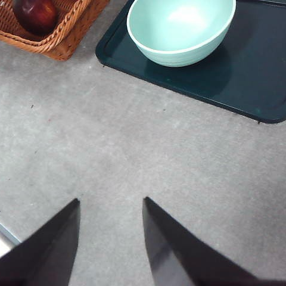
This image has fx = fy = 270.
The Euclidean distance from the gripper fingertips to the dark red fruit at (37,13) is 0.379 m.
